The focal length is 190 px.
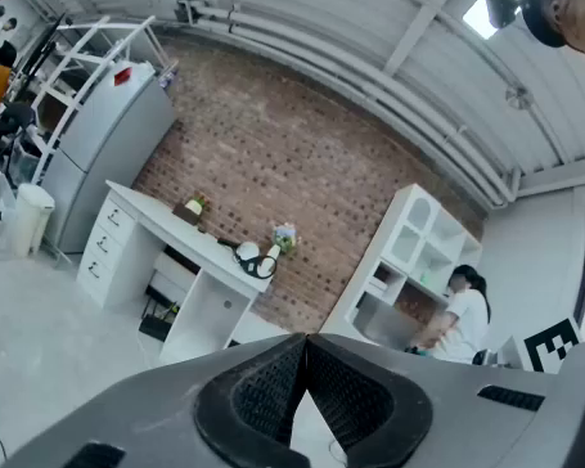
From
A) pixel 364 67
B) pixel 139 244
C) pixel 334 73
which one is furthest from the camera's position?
pixel 334 73

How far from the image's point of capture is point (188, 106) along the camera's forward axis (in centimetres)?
151.8

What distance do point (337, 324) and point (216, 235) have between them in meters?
1.151

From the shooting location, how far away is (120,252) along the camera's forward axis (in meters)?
0.933

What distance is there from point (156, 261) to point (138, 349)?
0.683 metres

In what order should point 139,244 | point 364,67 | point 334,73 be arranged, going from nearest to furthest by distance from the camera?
point 139,244 → point 364,67 → point 334,73

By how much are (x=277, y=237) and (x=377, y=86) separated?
5.014 ft

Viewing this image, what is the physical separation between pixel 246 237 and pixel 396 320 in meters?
1.227

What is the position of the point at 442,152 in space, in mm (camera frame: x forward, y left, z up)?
(1522, -1450, 811)

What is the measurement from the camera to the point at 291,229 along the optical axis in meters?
1.366

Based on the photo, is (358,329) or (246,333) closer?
(358,329)

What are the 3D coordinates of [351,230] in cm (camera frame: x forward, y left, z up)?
(160.1, -50.0, 2.9)

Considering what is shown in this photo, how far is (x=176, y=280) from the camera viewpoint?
138.1 cm

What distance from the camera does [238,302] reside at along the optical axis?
138.5 centimetres

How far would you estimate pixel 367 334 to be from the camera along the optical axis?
998mm

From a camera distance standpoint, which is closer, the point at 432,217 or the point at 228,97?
the point at 432,217

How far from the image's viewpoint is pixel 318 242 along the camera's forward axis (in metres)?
1.579

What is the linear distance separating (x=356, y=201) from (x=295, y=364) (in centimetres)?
165.5

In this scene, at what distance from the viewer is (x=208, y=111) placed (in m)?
1.533

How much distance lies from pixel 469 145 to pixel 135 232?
2588 mm

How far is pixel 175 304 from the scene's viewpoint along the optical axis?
1.408 meters

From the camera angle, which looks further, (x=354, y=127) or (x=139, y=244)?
(x=354, y=127)

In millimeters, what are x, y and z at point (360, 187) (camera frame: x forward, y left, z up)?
(1617, -591, 413)
